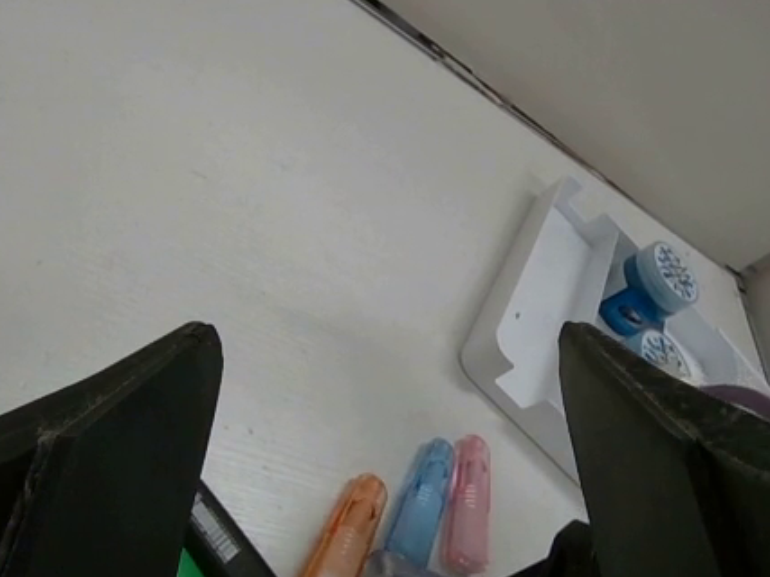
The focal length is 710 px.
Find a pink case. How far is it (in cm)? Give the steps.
Location: (467, 527)
Edges: (464, 574), (469, 435)
Size in the image = sqrt((469 - 464)^2 + (574 - 435)^2) = 139 px
Actual size: about 8.4 cm
Distance = focal length * actual size / size in the image = 710 * 8.4 / 139 = 42.9 cm
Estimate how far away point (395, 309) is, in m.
0.475
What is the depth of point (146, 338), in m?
0.348
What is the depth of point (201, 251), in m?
0.394
